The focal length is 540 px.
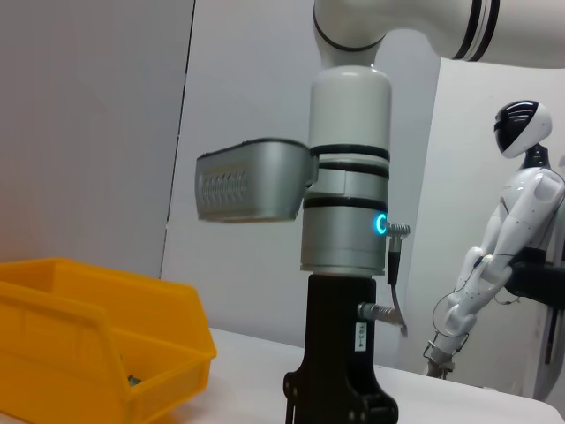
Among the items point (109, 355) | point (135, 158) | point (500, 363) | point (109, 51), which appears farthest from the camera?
point (500, 363)

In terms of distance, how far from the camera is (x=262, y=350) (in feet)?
2.51

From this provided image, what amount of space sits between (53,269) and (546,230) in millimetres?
1715

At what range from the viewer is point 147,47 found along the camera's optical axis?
0.76 m

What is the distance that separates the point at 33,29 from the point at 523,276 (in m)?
1.74

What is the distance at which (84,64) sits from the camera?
634mm

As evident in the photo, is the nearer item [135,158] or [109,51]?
[109,51]

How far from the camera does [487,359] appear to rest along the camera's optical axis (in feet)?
7.75

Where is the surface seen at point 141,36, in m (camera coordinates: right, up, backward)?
(-0.185, 0.244, -0.742)

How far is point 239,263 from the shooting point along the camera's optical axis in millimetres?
865

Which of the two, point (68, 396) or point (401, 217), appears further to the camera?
point (401, 217)

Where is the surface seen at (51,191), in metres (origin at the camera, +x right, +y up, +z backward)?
(-0.253, 0.026, -0.610)

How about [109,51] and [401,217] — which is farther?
[401,217]

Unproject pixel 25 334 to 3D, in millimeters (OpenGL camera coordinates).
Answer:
(-213, -101, -460)

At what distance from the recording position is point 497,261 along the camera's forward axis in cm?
183.8

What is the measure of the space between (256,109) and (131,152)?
0.21m

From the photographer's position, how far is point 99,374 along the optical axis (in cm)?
43.1

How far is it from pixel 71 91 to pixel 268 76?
0.33 meters

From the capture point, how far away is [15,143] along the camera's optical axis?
54.8 cm

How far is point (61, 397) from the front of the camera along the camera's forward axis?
0.45 meters

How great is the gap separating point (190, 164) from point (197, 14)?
0.24 metres

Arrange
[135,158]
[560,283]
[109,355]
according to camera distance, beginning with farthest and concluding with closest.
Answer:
1. [560,283]
2. [135,158]
3. [109,355]

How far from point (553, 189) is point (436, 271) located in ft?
2.57
